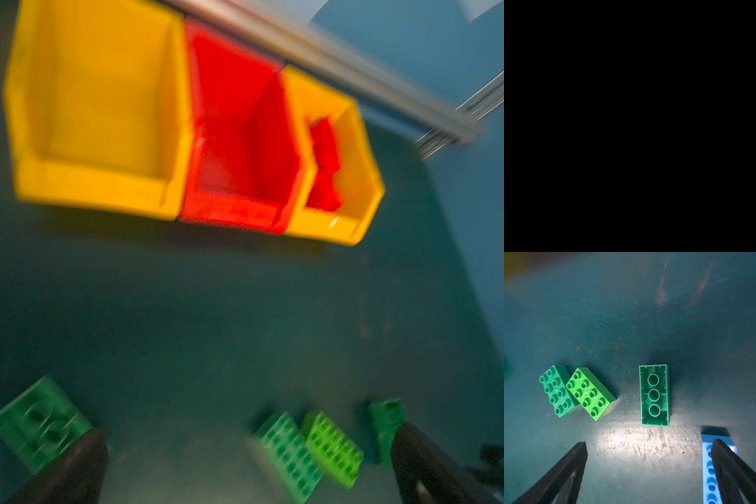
Operator: Is the closest approach of the TCP's axis to the pale blue brick near (706, 467) within 0.04 meters? True or false?
Robot: false
Operator: How far ahead, along the approach direction, is the upturned green brick near (654, 394) from the gripper fingers? In m, please.
Robot: around 0.069 meters
Operator: how much to nudge the hand left or right for the upturned green brick near (654, 394)
In m, please.
Robot: right 0.014 meters
Operator: How far does the TCP still need to travel forward to reach the level of the pale blue brick near (706, 467)? In m, please.
Robot: around 0.025 meters
